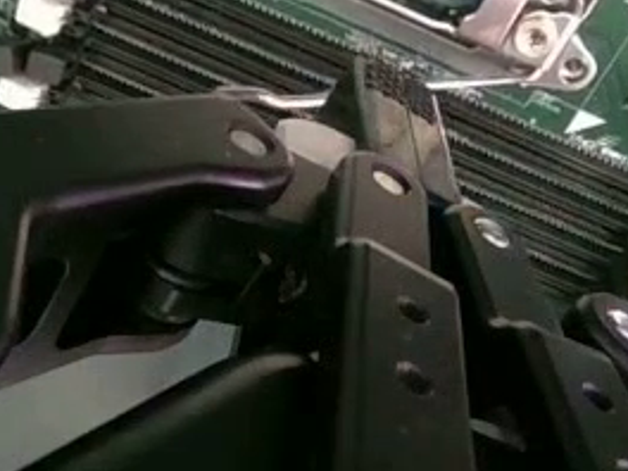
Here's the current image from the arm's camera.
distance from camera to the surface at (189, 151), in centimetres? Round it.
11 cm
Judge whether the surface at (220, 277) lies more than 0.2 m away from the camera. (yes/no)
No
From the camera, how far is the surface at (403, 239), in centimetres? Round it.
11 cm
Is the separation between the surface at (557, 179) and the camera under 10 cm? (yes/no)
No
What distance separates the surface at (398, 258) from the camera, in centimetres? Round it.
10 cm
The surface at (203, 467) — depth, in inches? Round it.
3 in
